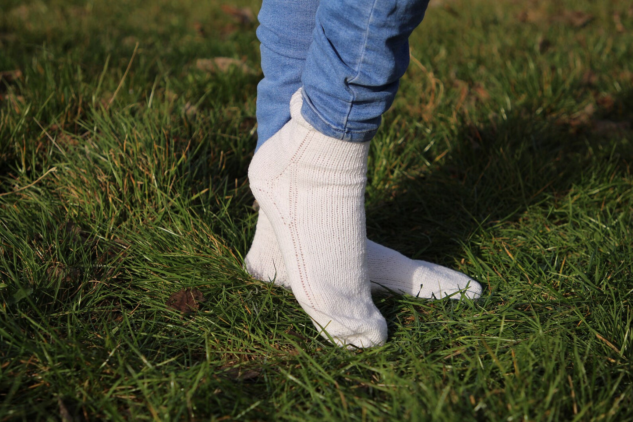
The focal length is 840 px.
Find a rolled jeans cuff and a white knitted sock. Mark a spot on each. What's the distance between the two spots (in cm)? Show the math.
Rolled jeans cuff: at (333, 130), depth ~ 81.6 cm
White knitted sock: at (320, 226), depth ~ 86.5 cm
Offset across the image ~ 9.4 cm
Depth offset = 86.5 - 81.6 = 4.9 cm
Total distance = sqrt(offset across the image**2 + depth offset**2) = sqrt(9.4**2 + 4.9**2) = 10.6 cm
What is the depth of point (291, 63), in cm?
91.0
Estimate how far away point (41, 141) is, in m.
1.16
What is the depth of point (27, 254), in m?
0.92
